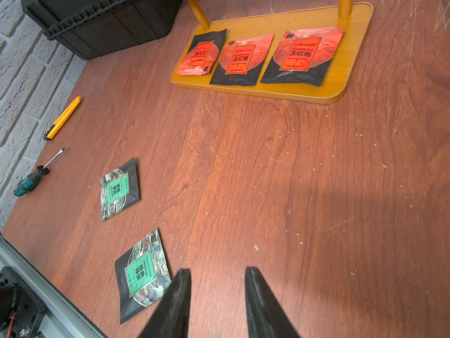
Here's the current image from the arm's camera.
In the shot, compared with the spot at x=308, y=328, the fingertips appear higher.
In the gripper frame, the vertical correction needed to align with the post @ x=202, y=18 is 161 mm up.
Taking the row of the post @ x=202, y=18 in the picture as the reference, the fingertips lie below it.
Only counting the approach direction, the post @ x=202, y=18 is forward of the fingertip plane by 374 mm.
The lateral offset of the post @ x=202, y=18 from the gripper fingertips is 34 mm to the left.
